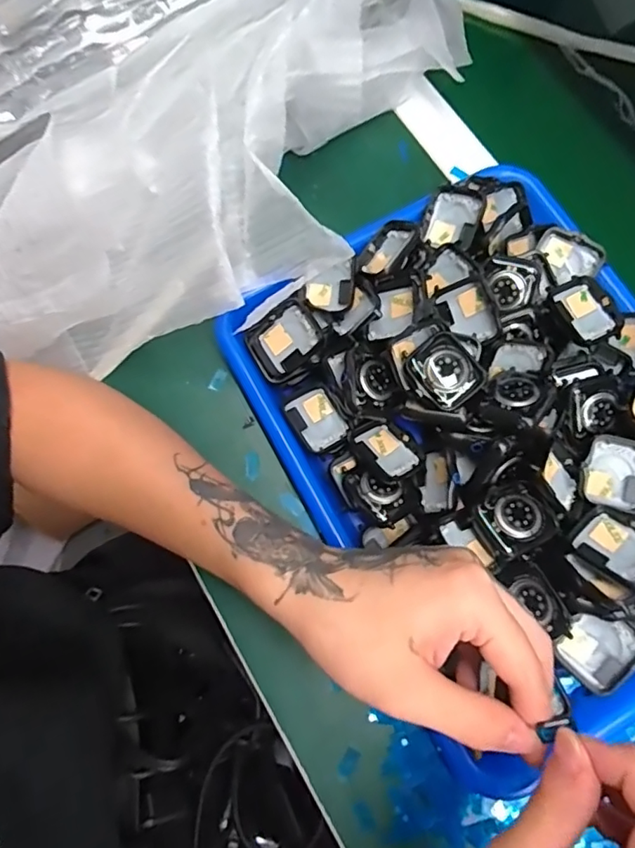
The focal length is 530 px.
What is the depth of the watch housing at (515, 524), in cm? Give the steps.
Edges: (481, 539), (544, 496)
Real span ≈ 4.3 cm
Apparent span = √((544 − 481)² + (539 − 496)²) = 76 px
Distance = focal length × real span / apparent span = 530 × 4.3 / 76 = 30.0 cm
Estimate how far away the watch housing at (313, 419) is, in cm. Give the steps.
Edges: (301, 393), (333, 449)
Real span ≈ 4.1 cm
Apparent span = √((333 − 301)² + (449 − 393)²) = 64 px
Distance = focal length × real span / apparent span = 530 × 4.1 / 64 = 34.0 cm
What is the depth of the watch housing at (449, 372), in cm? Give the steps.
Edges: (419, 346), (466, 401)
Real span ≈ 4.3 cm
Apparent span = √((466 − 419)² + (401 − 346)²) = 72 px
Distance = focal length × real span / apparent span = 530 × 4.3 / 72 = 31.7 cm
